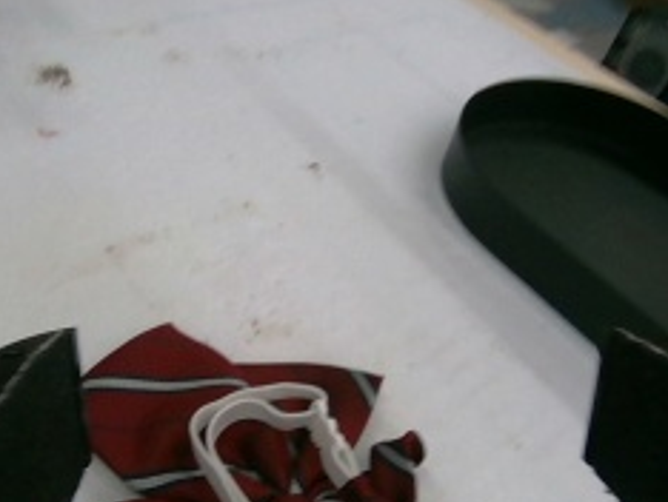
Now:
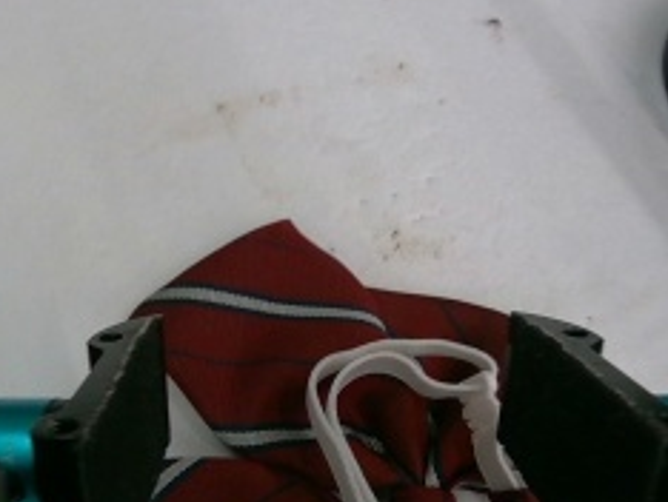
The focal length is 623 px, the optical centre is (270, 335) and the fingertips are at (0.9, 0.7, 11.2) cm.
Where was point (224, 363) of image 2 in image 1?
[127, 430]
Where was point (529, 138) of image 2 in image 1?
[350, 243]
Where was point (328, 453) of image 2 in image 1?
[210, 478]
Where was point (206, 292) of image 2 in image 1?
[109, 381]
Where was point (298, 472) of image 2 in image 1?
[193, 501]
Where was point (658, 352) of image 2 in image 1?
[463, 381]
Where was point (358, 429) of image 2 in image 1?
[240, 466]
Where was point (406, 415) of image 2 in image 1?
[272, 448]
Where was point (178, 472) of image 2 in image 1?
out of view
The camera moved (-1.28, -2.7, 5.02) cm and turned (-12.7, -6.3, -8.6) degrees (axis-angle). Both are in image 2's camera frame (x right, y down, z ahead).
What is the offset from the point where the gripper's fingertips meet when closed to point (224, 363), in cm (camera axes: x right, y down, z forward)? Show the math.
In image 1: (127, 430)
Lens distortion: small
Without the rotation = (127, 430) rotated by (12.7, 6.3, 8.6) degrees = (196, 274)
Disparity in y = 274 - 363 = -89 px
Pixels from centre = 274 - 335 = -61 px
Depth = (focal length * move down - pixels from centre * move ahead) / disparity = (623 * (-2.7) - (-61) * 5.02) / (-89) = (-1682.1 - (-306.22)) / (-89) = -1375.88 / (-89) = 15.5 cm
Right of the camera = (x - centre x) * depth / focal length = (224 - 270) * 15.5 / 623 = -1.1 cm
Down from the camera = (y - centre y) * depth / focal length = (363 - 335) * 15.5 / 623 = 0.7 cm
From the fingertips = (right, down, depth) - fingertips = (-1.1, 0.7, 15.5) - (0.9, 0.7, 11.2) = (-2.0, 0.0, 4.3) cm
Would closing now pinch that exact spot? no
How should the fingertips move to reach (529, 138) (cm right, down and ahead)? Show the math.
In image 1: (350, 243)
Lens distortion: small
Without the rotation = (350, 243) rotated by (12.7, 6.3, 8.6) degrees = (453, 111)
Disparity in x = 453 - 529 = -76 px
Pixels from centre = 453 - 270 = 183 px
Depth = (focal length * move right - pixels from centre * move ahead) / disparity = (623 * (-1.28) - 183 * 5.02) / (-76) = (-797.44 - 918.66) / (-76) = -1716.1 / (-76) = 22.6 cm
Right of the camera = (x - centre x) * depth / focal length = (529 - 270) * 22.6 / 623 = 9.4 cm
Down from the camera = (y - centre y) * depth / focal length = (138 - 335) * 22.6 / 623 = -7.1 cm
From the fingertips = (right, down, depth) - fingertips = (9.4, -7.1, 22.6) - (0.9, 0.7, 11.2) = (8.5, -7.8, 11.4) cm
Would closing now pinch that exact spot? no
